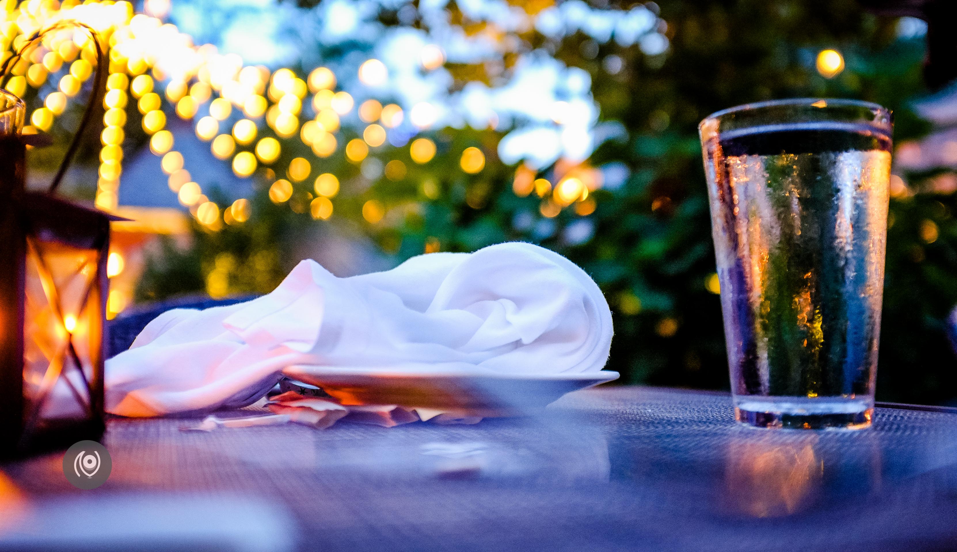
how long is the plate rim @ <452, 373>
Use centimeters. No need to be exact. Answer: 16 cm
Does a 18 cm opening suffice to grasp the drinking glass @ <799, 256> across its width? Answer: yes
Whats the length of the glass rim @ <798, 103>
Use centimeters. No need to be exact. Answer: 9 cm
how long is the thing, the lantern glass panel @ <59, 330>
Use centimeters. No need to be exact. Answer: 8 cm
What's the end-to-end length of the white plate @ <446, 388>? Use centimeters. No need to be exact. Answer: 16 cm
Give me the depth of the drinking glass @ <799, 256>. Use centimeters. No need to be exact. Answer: 43 cm
